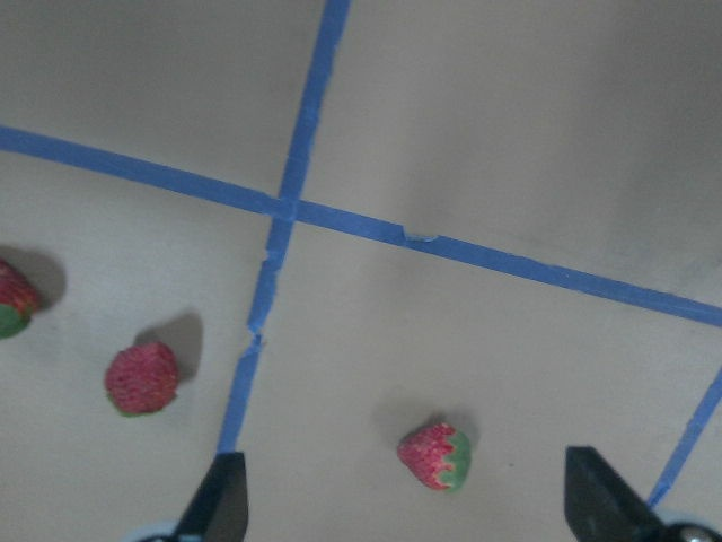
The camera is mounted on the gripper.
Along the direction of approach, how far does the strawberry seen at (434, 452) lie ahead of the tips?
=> roughly 0.086 metres
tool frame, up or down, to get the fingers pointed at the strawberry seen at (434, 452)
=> down
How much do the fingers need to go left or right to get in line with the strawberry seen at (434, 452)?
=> 0.021 metres to the right
